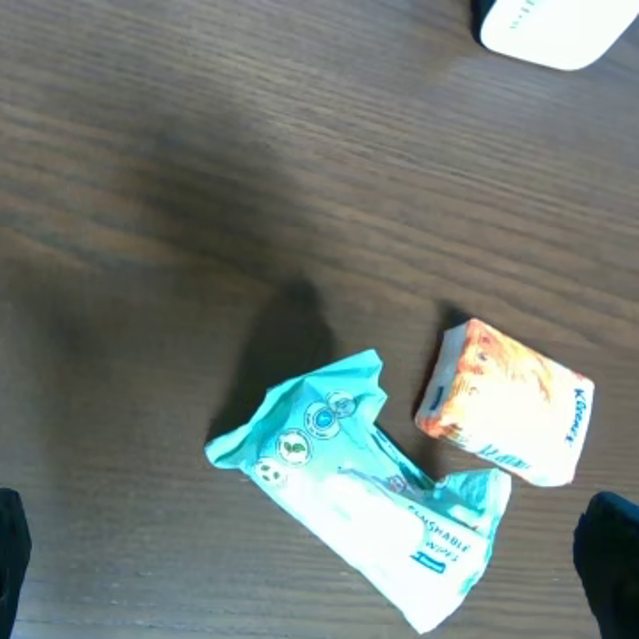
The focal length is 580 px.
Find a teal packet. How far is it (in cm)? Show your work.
Position in the image: (407, 524)
Edge pixels: (271, 389), (486, 564)
Apparent size = sqrt((486 - 271)^2 + (564 - 389)^2) = 277 px
True size: about 10.6 cm
Depth = focal length * true size / apparent size = 580 * 10.6 / 277 = 22.2 cm
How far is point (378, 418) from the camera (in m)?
0.267
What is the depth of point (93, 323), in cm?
23.9
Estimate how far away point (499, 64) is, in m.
0.357
